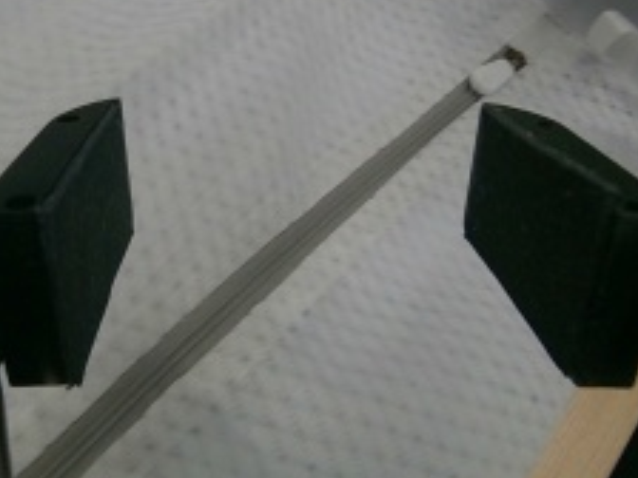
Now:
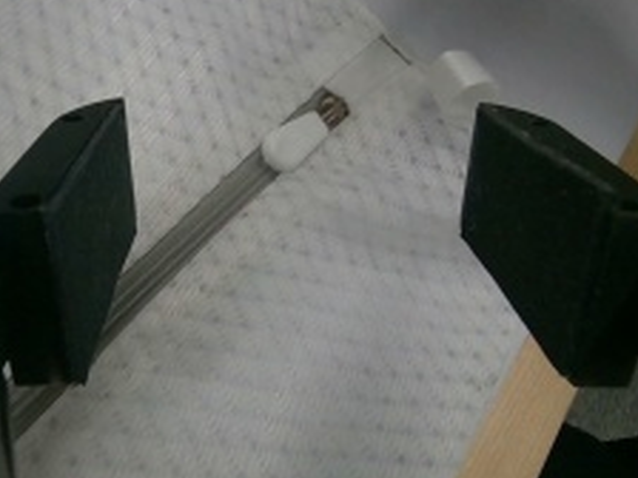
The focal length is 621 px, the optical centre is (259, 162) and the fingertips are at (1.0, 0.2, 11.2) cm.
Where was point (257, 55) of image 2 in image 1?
[461, 22]
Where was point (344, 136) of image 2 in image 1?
[524, 77]
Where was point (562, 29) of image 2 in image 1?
out of view
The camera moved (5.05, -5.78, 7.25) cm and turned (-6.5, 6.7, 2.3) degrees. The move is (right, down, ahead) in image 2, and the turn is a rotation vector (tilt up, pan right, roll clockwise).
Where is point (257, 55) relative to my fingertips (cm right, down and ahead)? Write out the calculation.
In image 1: (461, 22)
Lens distortion: small
Corrected for the turn = (461, 22) rotated by (6.5, -6.7, -2.3) degrees = (381, -56)
Parallax in x = 381 - 257 = 124 px
Pixels from centre = 381 - 259 = 122 px
Depth = (focal length × move right - pixels from centre × move ahead) / parallax = (621 × 5.05 - 122 × 7.25) / 124 = (3136.05 - 884.5) / 124 = 2251.55 / 124 = 18.2 cm
Right of the camera = (x - centre x) × depth / focal length = (257 - 259) × 18.2 / 621 = -0.1 cm
Down from the camera = (y - centre y) × depth / focal length = (55 - 162) × 18.2 / 621 = -3.1 cm
Offset = (right, down, depth) - fingertips = (-0.1, -3.1, 18.2) - (1.0, 0.2, 11.2) = (-1.1, -3.3, 7.0) cm
Between the fingers? no
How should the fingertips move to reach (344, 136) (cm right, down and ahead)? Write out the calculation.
In image 1: (524, 77)
Lens distortion: small
Corrected for the turn = (524, 77) rotated by (6.5, -6.7, -2.3) degrees = (442, 0)
Parallax in y = 0 - 136 = -136 px
Pixels from centre = 0 - 162 = -162 px
Depth = (focal length × move down - pixels from centre × move ahead) / parallax = (621 × (-5.78) - (-162) × 7.25) / (-136) = (-3589.38 - (-1174.5)) / (-136) = -2414.88 / (-136) = 17.8 cm
Right of the camera = (x - centre x) × depth / focal length = (344 - 259) × 17.8 / 621 = 2.4 cm
Down from the camera = (y - centre y) × depth / focal length = (136 - 162) × 17.8 / 621 = -0.7 cm
Offset = (right, down, depth) - fingertips = (2.4, -0.7, 17.8) - (1.0, 0.2, 11.2) = (1.4, -0.9, 6.6) cm
Between the fingers? no
